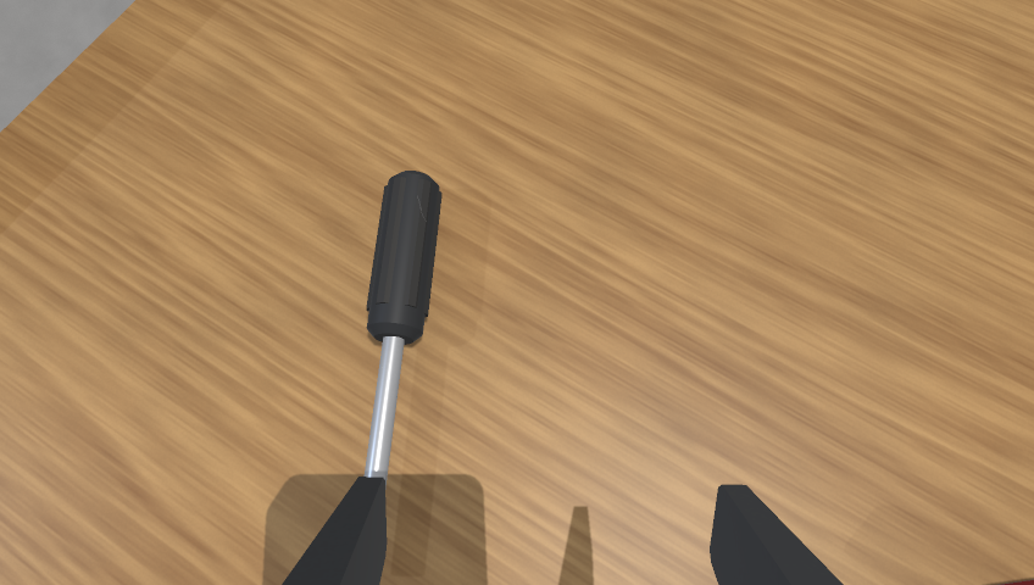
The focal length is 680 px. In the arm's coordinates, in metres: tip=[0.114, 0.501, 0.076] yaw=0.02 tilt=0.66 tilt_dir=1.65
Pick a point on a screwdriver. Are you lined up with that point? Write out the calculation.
Screwdriver: pixel (399, 294)
Going straight down, the gripper lands at: (542, 529)
Error right in the picture ≈ -0.050 m
Error up in the picture ≈ 0.076 m
Picture right, in the arm's axes = (cos(yaw), sin(yaw)) = (cos(0.02), sin(0.02)) = (1.000, 0.020)
Picture up, in the arm's axes = (-sin(yaw), cos(yaw)) = (-0.020, 1.000)
Move = error right * picture right + error up * picture up = -0.050 * (1.000, 0.020) + 0.076 * (-0.020, 1.000) = (-0.052, 0.075) m
Target = tip + move = (0.114, 0.501) + (-0.052, 0.075) = (0.062, 0.576) m
Distance to move = sqrt((-0.052)^2 + 0.075^2) = 0.091 m
Lined up (within 0.02 m)? 0.091 >= 0.02, so no
